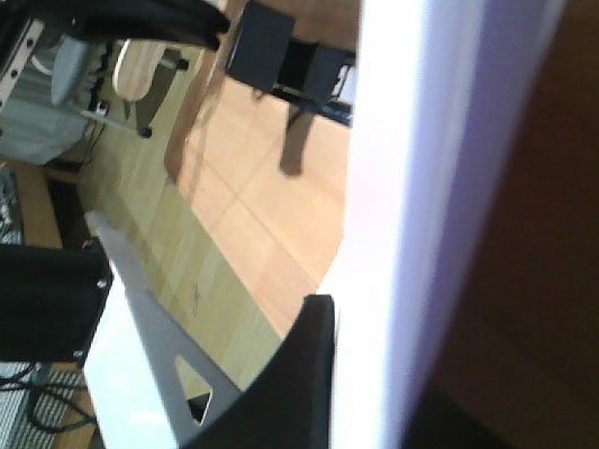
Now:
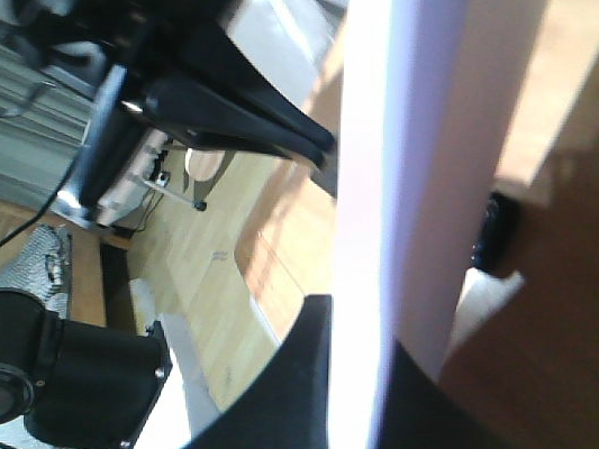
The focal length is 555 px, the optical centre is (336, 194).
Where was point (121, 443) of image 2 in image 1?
[74, 353]
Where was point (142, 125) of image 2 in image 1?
[14, 15]
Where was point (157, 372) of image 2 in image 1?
[99, 283]
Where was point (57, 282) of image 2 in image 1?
[8, 221]
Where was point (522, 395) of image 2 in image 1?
hidden
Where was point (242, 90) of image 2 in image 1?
out of view
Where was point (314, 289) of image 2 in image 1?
[241, 185]
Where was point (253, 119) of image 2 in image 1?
[133, 1]
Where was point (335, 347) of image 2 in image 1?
moved
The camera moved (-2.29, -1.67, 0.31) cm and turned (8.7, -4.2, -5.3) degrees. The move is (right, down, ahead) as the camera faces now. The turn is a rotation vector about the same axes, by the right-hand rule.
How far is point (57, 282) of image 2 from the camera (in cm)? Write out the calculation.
Match in image 1: (8, 221)
Lens distortion: small
With the camera's turn undone = (8, 221) rotated by (-8.7, 4.2, 5.3) degrees = (52, 276)
Shift in y = 276 - 282 = -6 px, too small to triangulate
Estimated depth ≈ 211.2 cm
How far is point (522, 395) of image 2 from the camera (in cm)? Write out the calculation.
Match in image 1: hidden, so can't triangulate
Estimated depth ≈ 22.2 cm
